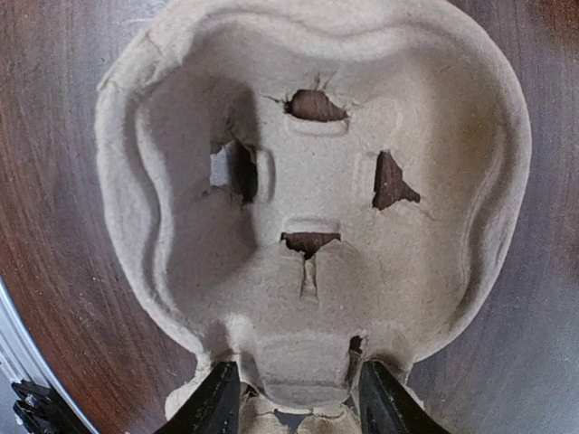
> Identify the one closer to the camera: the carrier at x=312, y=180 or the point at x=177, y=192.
It looks like the point at x=177, y=192 is nearer.
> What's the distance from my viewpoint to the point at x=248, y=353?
Depth: 0.086 m.
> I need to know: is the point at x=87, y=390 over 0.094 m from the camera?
Yes
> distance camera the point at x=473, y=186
That's 0.067 m.
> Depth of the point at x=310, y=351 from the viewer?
0.083 m, roughly.
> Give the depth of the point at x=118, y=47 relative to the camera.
About 0.094 m.
